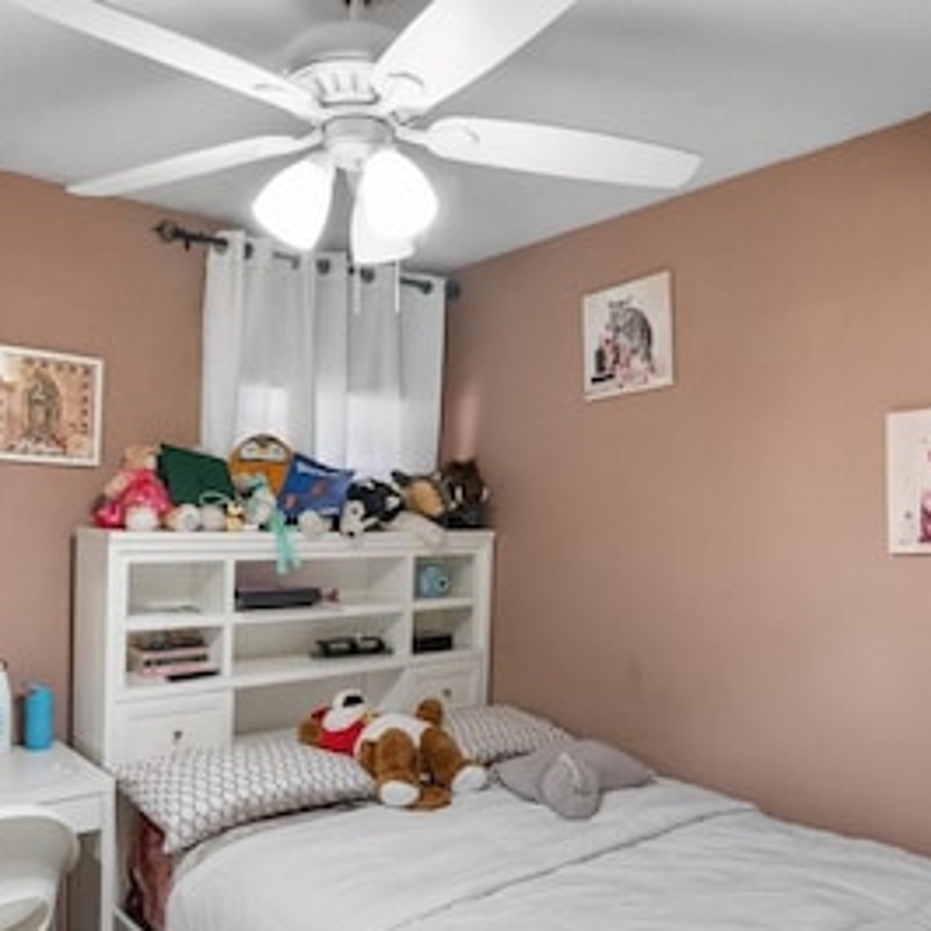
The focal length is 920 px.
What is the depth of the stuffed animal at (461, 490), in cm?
355.3
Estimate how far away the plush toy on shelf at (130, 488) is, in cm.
284.8
